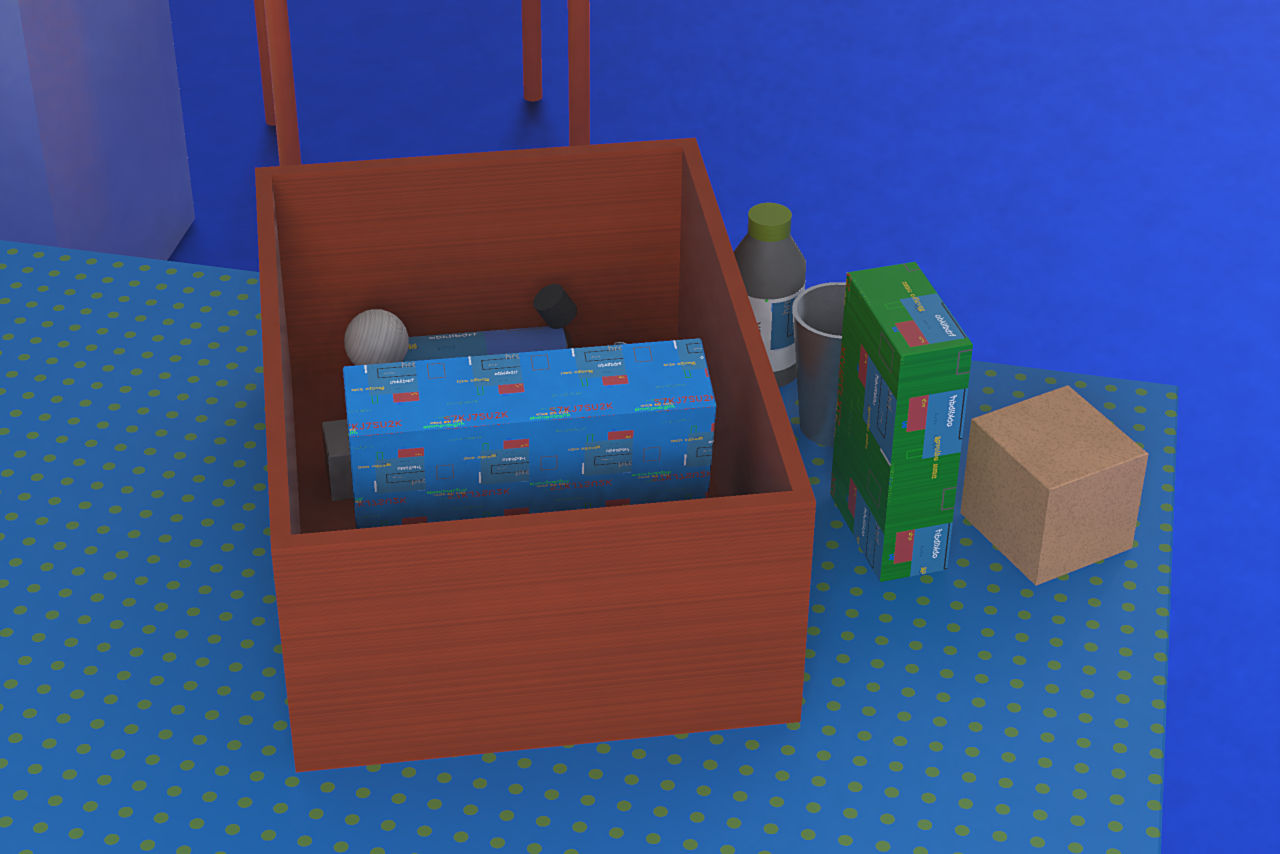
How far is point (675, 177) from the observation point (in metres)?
1.638

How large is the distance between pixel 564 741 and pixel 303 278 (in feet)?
1.375

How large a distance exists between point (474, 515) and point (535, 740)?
143 mm

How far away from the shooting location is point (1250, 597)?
264.7cm

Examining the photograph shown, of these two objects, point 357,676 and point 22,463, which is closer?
point 357,676

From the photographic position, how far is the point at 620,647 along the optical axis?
4.477 feet

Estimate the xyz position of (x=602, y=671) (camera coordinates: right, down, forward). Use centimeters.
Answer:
(-2.2, 14.1, 137.4)

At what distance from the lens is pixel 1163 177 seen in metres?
3.359

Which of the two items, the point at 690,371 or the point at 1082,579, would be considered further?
the point at 1082,579

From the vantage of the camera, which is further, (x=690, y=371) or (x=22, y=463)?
(x=22, y=463)

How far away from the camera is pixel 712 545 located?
1328 millimetres

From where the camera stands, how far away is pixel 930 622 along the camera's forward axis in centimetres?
149.5

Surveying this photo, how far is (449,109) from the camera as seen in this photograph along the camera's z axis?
3493mm

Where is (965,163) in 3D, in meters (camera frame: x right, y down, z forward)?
(0.463, -0.375, 3.385)

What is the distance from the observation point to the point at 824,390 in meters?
1.605

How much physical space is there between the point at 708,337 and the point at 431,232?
210 millimetres

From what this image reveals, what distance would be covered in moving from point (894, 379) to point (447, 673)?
0.322 m
